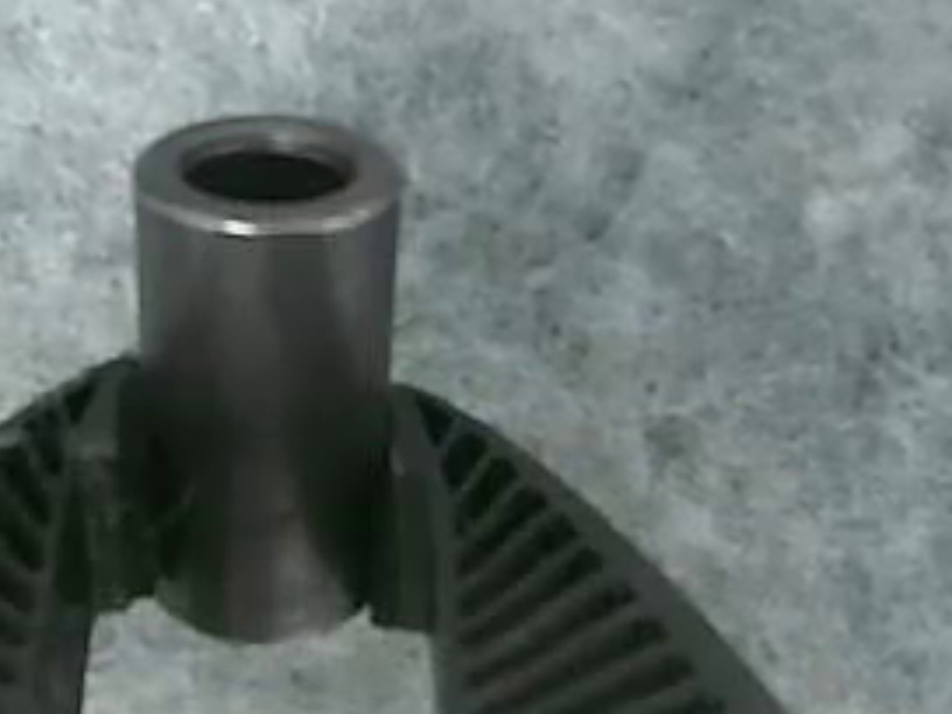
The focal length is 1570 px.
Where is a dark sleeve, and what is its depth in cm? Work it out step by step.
Location: (257, 327)
Opposite edges: (267, 117), (267, 642)
Apparent size = 642 − 117 = 525 px
True size ≈ 4.1 cm
Distance from the camera = focal length × true size / apparent size = 1570 × 4.1 / 525 = 12.3 cm
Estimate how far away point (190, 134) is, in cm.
12.2
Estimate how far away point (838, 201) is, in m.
0.149
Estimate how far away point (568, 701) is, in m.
0.095
